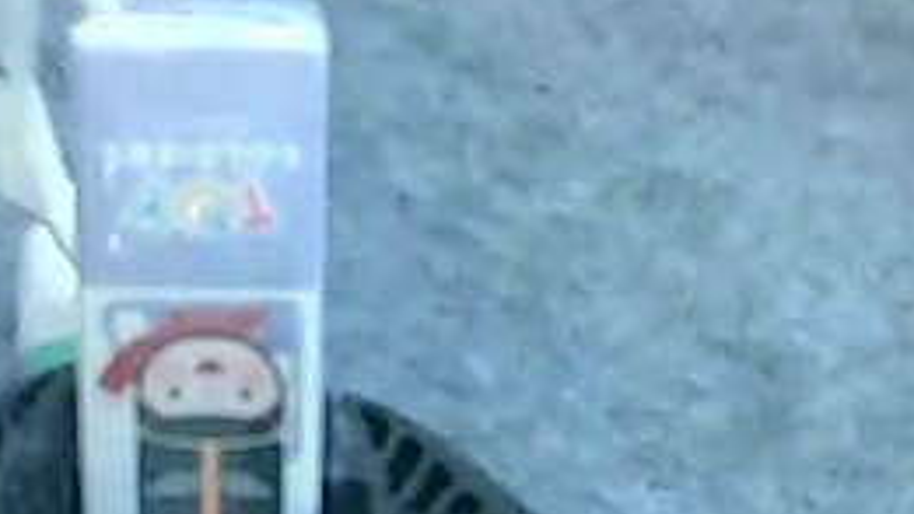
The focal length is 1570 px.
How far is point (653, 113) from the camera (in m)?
0.266
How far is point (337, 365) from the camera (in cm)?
25.1
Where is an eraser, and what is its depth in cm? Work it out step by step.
Pixel: (197, 281)
Edge pixels: (82, 428), (323, 428)
Size in the image = 323 - 82 = 241 px
True size: about 1.7 cm
Depth = focal length * true size / size in the image = 1570 * 1.7 / 241 = 11.1 cm
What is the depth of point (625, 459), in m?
0.236
